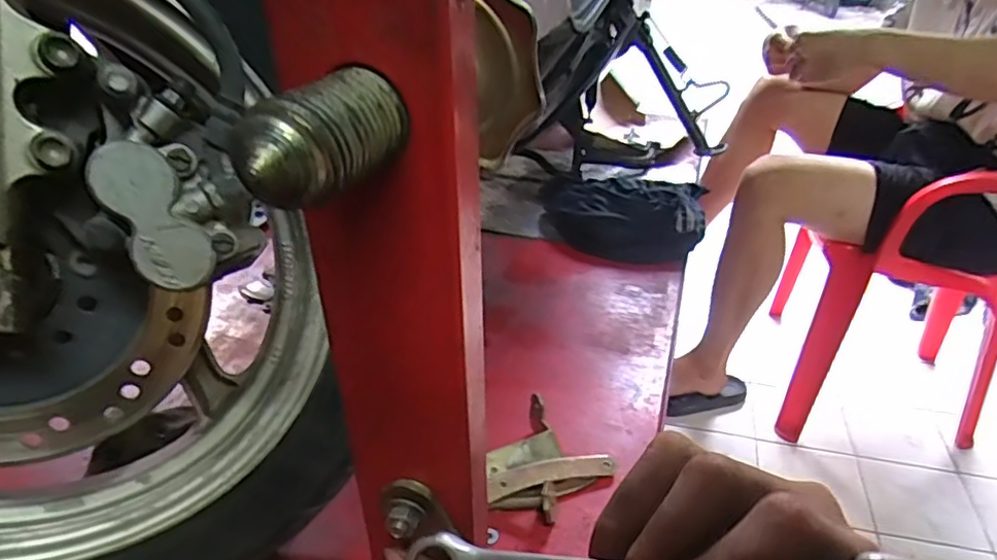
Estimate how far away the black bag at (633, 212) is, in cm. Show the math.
Edges: (543, 208), (705, 226)
Physical span ≈ 25.5 cm
Apparent span = √((705 - 543)² + (226 - 208)²) = 163 px
Focal length ≈ 630 px
Distance = focal length · physical span / apparent span = 630 · 25.5 / 163 = 98.6 cm
